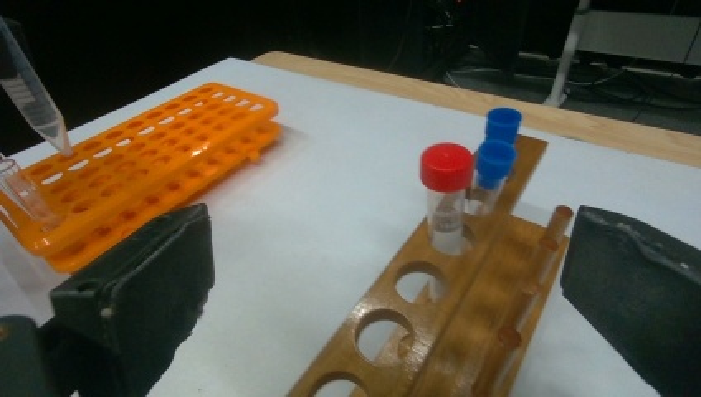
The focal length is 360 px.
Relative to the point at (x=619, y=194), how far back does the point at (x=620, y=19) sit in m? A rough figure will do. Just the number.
1.0
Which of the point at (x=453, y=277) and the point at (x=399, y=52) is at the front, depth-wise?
point at (x=453, y=277)
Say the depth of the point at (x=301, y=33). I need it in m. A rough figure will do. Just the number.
1.6
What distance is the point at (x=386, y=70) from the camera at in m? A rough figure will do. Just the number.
1.6
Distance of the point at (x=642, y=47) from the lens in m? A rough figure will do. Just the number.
1.3
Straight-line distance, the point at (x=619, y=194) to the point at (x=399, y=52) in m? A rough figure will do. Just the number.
1.4
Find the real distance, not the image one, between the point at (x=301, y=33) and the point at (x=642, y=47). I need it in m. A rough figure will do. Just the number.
1.3
